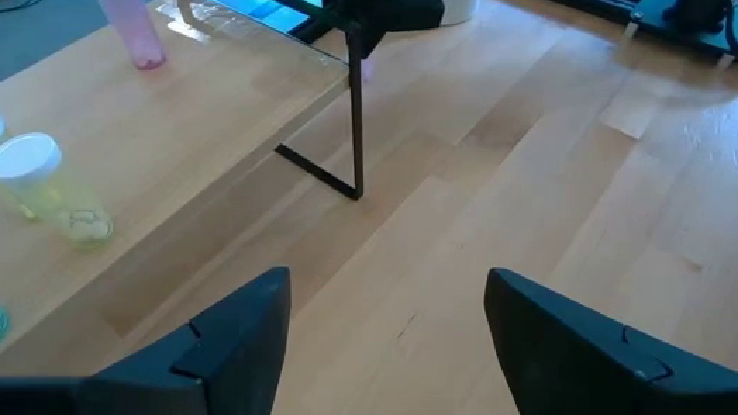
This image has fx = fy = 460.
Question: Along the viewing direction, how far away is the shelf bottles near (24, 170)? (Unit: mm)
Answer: The depth is 183 mm.

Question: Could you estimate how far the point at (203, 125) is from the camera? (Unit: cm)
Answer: 28.5 cm or so.

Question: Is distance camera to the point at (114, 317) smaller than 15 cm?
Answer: nope

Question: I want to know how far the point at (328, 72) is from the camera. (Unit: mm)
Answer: I'd estimate 316 mm.

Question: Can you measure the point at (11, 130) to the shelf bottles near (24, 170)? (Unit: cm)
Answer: Roughly 13.9 cm in a straight line.

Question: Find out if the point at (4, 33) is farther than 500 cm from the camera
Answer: nope

